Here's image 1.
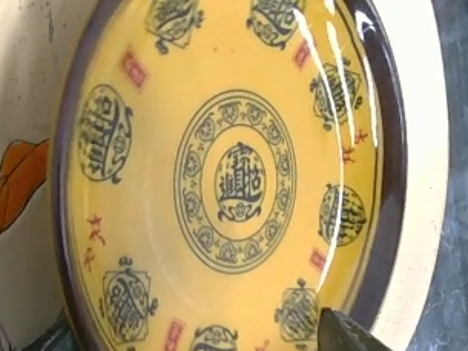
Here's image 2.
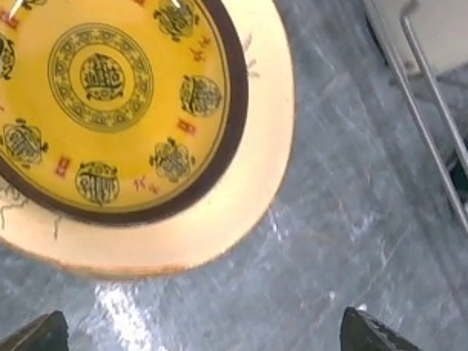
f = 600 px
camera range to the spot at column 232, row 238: 32.4 centimetres
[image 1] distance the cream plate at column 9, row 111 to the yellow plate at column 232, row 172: 7.2 centimetres
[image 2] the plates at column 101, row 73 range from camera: 31.0 centimetres
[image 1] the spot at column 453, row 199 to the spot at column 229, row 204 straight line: 19.7 centimetres
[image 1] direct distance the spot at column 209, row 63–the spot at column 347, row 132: 7.0 centimetres
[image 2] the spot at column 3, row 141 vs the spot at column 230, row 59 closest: the spot at column 3, row 141
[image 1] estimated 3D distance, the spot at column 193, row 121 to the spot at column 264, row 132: 2.9 centimetres
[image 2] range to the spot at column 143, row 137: 31.8 centimetres
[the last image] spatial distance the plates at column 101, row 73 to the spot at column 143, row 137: 3.8 centimetres
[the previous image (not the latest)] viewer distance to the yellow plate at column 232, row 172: 18.2 centimetres
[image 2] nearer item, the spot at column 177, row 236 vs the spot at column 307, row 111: the spot at column 177, row 236
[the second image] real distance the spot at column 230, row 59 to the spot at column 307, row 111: 8.4 centimetres
